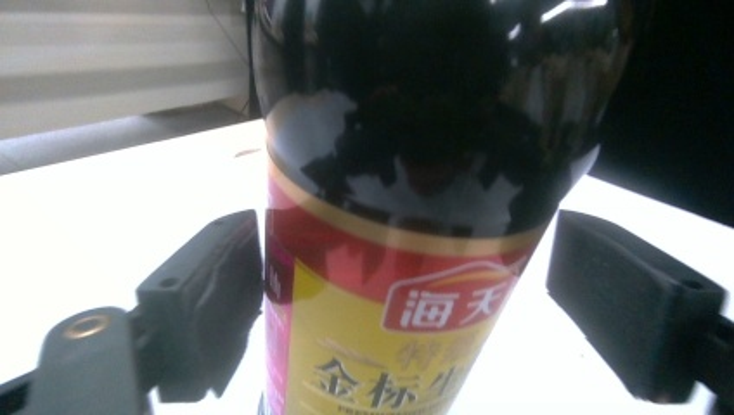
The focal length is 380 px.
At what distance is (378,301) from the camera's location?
0.211ft

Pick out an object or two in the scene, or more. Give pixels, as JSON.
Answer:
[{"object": "bottle", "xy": [407, 260]}]

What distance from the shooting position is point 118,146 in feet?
4.63

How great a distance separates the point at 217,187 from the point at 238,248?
0.23 m

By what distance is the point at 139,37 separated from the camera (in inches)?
48.23

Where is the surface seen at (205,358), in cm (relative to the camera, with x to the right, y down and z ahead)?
(-2.8, 2.7, 6.6)

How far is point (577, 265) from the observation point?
0.284ft

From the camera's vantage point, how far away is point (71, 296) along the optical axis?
186 mm

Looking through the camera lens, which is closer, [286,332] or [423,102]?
[423,102]

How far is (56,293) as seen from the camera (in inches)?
7.33

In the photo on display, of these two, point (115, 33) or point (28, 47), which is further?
point (115, 33)

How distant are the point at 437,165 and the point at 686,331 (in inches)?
2.32

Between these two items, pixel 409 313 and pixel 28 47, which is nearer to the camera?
pixel 409 313

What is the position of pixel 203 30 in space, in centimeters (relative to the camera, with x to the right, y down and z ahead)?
(-59.8, -65.3, 137.4)

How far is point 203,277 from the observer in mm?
67

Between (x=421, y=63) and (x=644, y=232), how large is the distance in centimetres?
39.8

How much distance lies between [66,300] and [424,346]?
19.6cm

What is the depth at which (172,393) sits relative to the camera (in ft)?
0.22
